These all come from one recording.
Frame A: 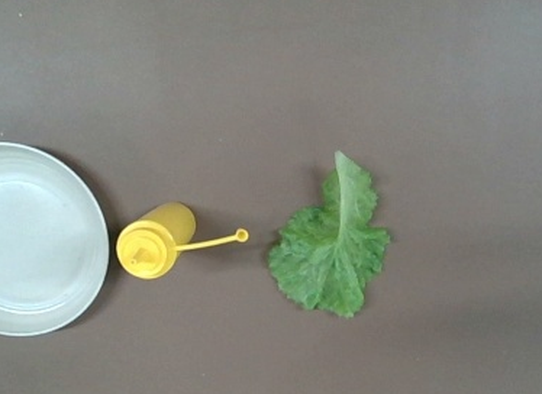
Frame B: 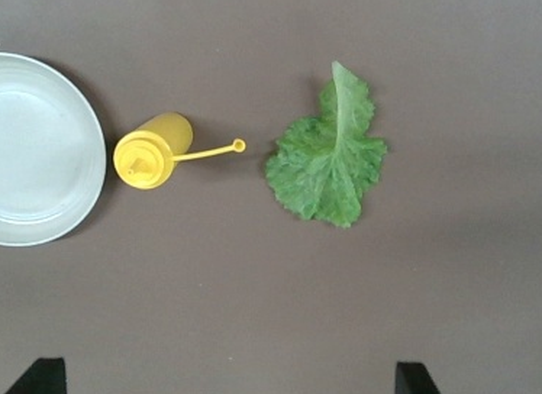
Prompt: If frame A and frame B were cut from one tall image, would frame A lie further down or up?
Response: Up

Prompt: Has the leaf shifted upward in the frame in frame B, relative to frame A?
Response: Yes

